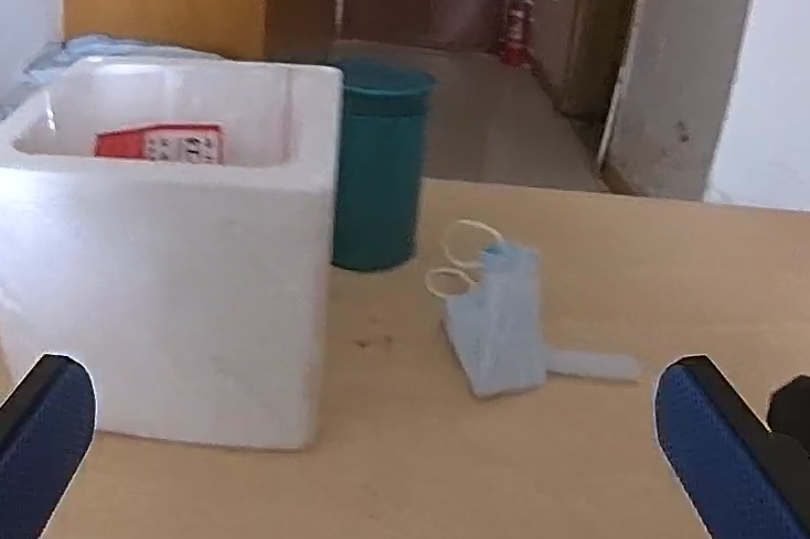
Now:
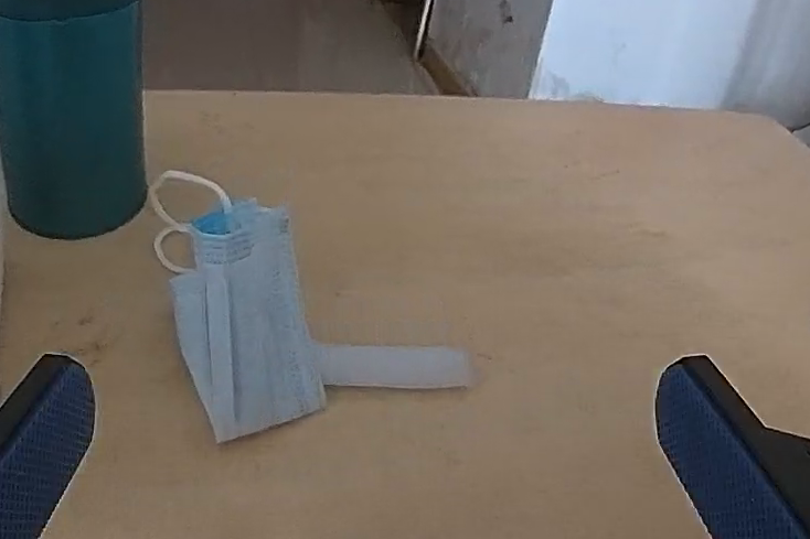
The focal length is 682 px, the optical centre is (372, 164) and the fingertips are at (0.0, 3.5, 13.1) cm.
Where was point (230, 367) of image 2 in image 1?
[495, 344]
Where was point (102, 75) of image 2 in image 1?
[397, 160]
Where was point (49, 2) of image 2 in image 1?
[377, 105]
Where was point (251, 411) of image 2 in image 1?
[501, 378]
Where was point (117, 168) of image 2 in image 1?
[396, 227]
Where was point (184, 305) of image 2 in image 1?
[457, 313]
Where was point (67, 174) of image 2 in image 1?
[367, 225]
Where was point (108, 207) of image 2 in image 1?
[387, 253]
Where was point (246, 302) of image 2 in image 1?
[510, 308]
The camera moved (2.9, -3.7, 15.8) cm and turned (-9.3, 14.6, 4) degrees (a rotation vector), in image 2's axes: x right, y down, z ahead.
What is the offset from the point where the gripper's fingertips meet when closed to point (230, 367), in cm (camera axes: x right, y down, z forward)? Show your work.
In image 1: (495, 344)
Lens distortion: small
Corrected for the turn = (495, 344) rotated by (9.3, -14.6, -4) degrees = (327, 225)
Shift in y = 225 − 367 = -142 px
Pixels from centre = 225 − 164 = 61 px
Depth = (focal length × move down − pixels from centre × move ahead) ÷ shift = (682 × (-3.7) − 61 × 15.8) ÷ (-142) = (-2523.4 − 963.8) ÷ (-142) = -3487.2 ÷ (-142) = 24.6 cm
Right of the camera ≈ -5.3 cm
Down from the camera ≈ 7.7 cm
Offset = (right, down, depth) − fingertips = (-5.3, 7.7, 24.6) − (0.0, 3.5, 13.1) = (-5.3, 4.2, 11.5) cm
Would the fingertips close on that exact spot? no
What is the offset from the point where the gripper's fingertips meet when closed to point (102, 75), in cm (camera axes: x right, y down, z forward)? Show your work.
In image 1: (397, 160)
Lens distortion: too large to triangulate
Depth ≈ 31.3 cm
Right of the camera ≈ -13.2 cm
Down from the camera ≈ -4.3 cm
Offset = (right, down, depth) − fingertips = (-13.2, -4.3, 31.3) − (0.0, 3.5, 13.1) = (-13.2, -7.8, 18.2) cm
Would the fingertips close on that exact spot? no
